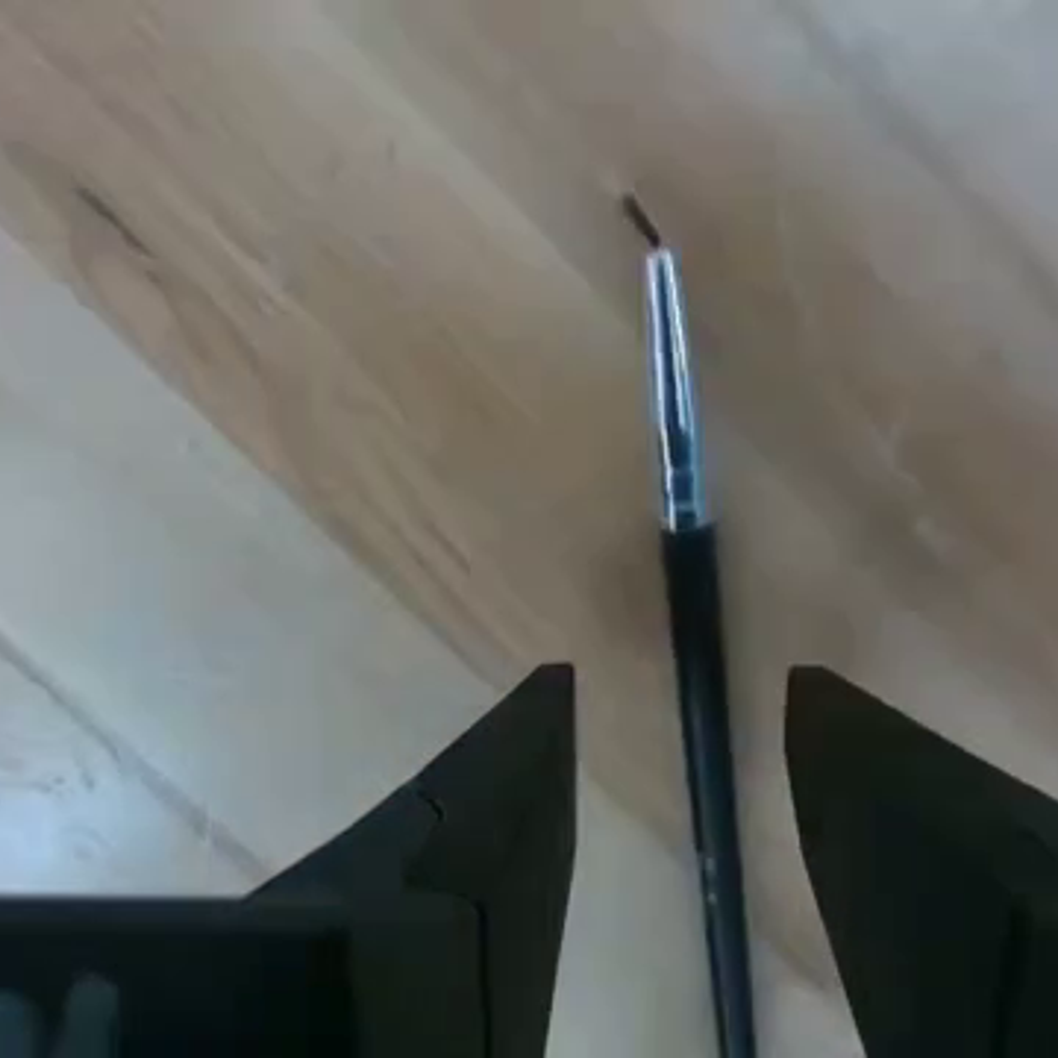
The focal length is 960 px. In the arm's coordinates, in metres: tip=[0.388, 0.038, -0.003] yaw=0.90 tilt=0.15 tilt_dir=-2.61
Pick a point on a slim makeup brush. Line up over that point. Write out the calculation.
Slim makeup brush: pixel (680, 501)
Spot straight below the gripper: (684, 682)
Gap right in the image ≈ -0.001 m
Gap up in the image ≈ 0.022 m
Image right, in the arm's axes = (cos(yaw), sin(yaw)) = (cos(0.90), sin(0.90)) = (0.622, 0.783)
Image up, in the arm's axes = (-sin(yaw), cos(yaw)) = (-0.783, 0.622)
Move = gap right · image right + gap up · image up = -0.001 · (0.622, 0.783) + 0.022 · (-0.783, 0.622) = (-0.018, 0.013) m
Target = tip + move = (0.388, 0.038) + (-0.018, 0.013) = (0.370, 0.051) m
Distance to move = √((-0.018)² + 0.013²) = 0.022 m
Already lined up (within 0.02 m)? 0.022 ≥ 0.02, so no
